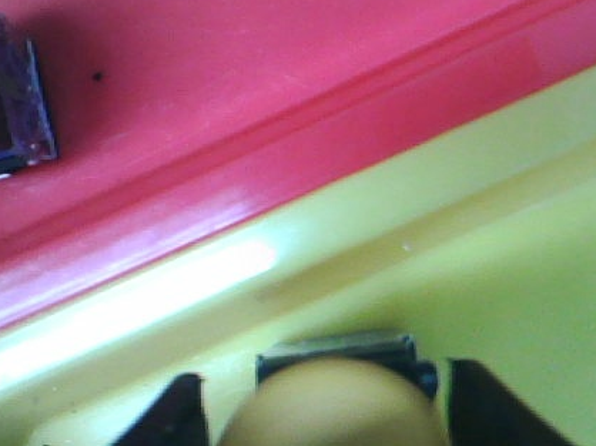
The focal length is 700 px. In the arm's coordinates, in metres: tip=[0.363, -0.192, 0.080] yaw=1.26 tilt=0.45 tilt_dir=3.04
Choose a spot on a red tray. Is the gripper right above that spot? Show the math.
Red tray: pixel (241, 54)
Going straight down, the gripper lands at: (334, 421)
Error right in the image ≈ -0.029 m
Error up in the image ≈ 0.087 m
Image right, in the arm's axes = (cos(yaw), sin(yaw)) = (cos(1.26), sin(1.26)) = (0.306, 0.952)
Image up, in the arm's axes = (-sin(yaw), cos(yaw)) = (-0.952, 0.306)
Move = error right × image right + error up × image up = -0.029 × (0.306, 0.952) + 0.087 × (-0.952, 0.306) = (-0.092, -0.001) m
New position = tip + move = (0.363, -0.192) + (-0.092, -0.001) = (0.271, -0.193) m
Distance to move = √((-0.092)² + (-0.001)²) = 0.092 m
Lined up (within 0.02 m)? 0.092 ≥ 0.02, so no
